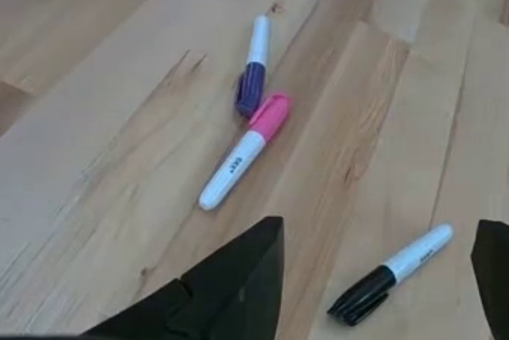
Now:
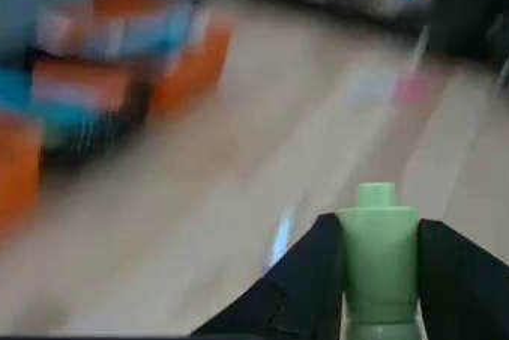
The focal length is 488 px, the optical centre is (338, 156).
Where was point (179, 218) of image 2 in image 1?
[139, 3]
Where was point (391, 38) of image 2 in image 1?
out of view
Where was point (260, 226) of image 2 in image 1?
[233, 20]
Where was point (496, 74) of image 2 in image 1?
out of view
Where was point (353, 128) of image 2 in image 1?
out of view
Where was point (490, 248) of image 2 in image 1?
[460, 66]
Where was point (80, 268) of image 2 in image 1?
[29, 43]
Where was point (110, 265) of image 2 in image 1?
[65, 43]
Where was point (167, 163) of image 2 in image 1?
out of view
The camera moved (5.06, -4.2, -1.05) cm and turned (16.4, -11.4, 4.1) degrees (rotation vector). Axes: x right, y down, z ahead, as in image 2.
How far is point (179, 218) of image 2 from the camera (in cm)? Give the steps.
Match in image 1: (139, 3)
Lens distortion: small
Without the rotation = (139, 3) rotated by (-16.4, 11.4, -4.1) degrees = (247, 162)
Shift in x = 247 − 179 = 68 px
Pixels from centre = 247 − 338 = -91 px
Depth = (focal length × move right − pixels from centre × move ahead) / shift = (488 × 5.06 − (-91) × (-1.05)) / 68 = (2469.28 − 95.55) / 68 = 2373.73 / 68 = 34.9 cm
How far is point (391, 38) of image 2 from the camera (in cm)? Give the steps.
Match in image 1: out of view, so can't triangulate
Depth ≈ 63.4 cm
